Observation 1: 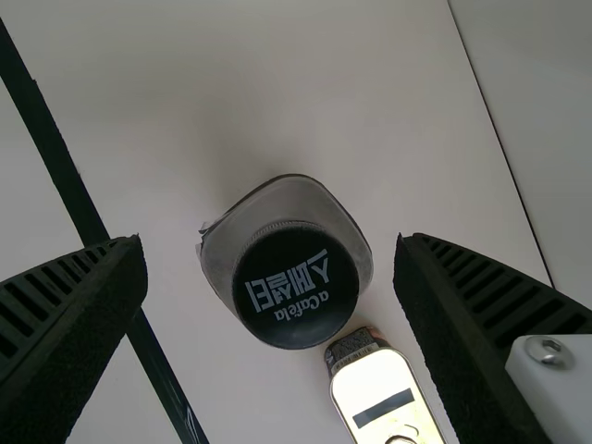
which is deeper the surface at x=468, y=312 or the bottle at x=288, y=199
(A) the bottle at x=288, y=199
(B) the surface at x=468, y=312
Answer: (A) the bottle at x=288, y=199
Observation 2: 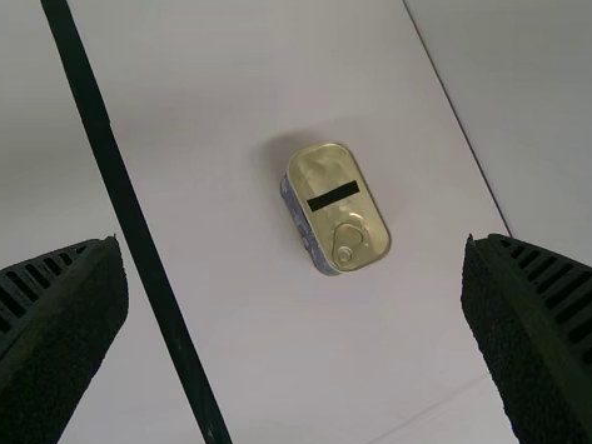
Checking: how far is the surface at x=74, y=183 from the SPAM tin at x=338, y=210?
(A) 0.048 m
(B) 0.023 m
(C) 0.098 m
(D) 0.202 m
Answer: (D) 0.202 m
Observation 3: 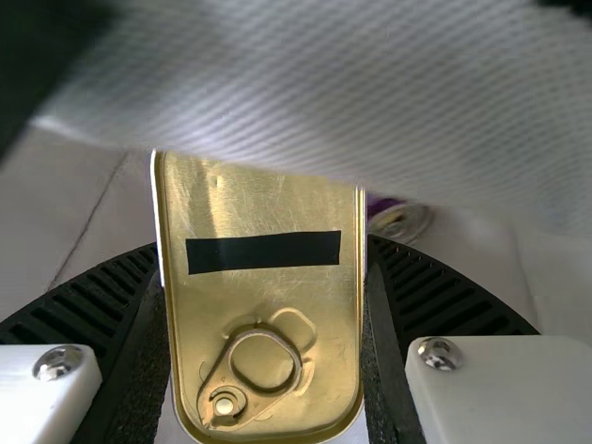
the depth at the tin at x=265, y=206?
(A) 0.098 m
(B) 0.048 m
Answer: (A) 0.098 m
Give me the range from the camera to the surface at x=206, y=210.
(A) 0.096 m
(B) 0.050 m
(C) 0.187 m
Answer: (A) 0.096 m
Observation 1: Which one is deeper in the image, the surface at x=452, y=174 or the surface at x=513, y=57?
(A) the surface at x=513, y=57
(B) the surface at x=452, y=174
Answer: (B) the surface at x=452, y=174
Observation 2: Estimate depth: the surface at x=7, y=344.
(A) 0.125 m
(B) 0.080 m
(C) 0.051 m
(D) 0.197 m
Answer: (B) 0.080 m
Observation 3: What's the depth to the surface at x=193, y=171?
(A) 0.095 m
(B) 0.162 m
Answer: (A) 0.095 m
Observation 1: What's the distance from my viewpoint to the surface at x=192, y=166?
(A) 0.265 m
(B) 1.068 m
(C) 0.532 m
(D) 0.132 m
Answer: (A) 0.265 m
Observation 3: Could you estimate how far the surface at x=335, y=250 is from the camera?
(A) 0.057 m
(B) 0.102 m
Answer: (B) 0.102 m
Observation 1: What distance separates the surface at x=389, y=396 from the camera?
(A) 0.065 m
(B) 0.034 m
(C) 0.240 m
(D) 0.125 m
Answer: (C) 0.240 m
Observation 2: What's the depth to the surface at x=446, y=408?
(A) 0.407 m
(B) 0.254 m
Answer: (A) 0.407 m
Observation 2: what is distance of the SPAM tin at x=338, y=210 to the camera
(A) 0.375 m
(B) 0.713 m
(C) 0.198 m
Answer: (A) 0.375 m
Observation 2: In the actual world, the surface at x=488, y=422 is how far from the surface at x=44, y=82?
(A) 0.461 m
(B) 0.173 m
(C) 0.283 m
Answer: (A) 0.461 m
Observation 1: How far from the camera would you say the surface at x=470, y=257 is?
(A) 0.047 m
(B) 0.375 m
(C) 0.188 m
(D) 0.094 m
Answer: (D) 0.094 m
